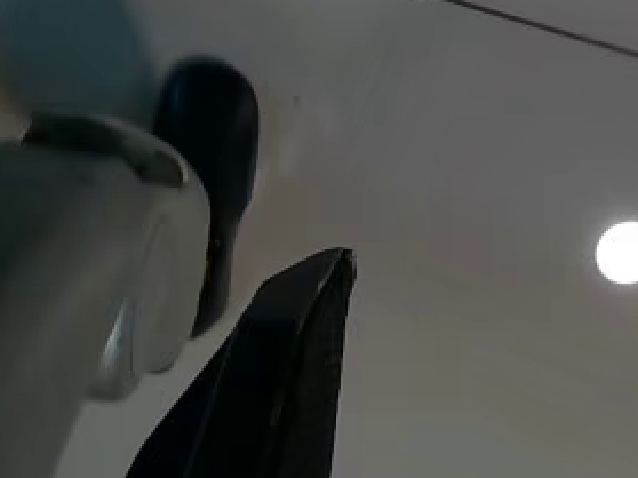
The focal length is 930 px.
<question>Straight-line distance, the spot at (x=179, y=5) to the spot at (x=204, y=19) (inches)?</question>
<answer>distance from the spot at (x=179, y=5) to the spot at (x=204, y=19) is roughly 0.7 inches</answer>
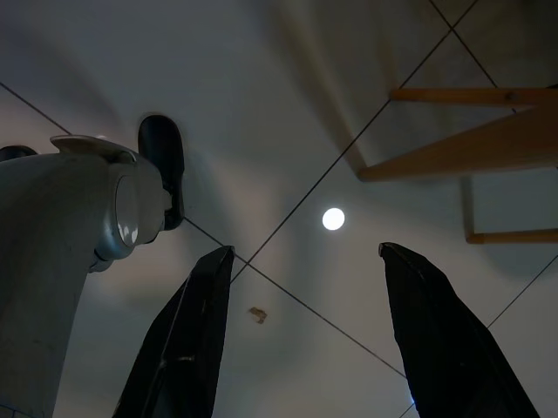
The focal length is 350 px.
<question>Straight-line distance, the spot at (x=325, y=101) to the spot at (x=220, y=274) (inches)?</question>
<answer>distance from the spot at (x=325, y=101) to the spot at (x=220, y=274) is roughly 24.5 inches</answer>
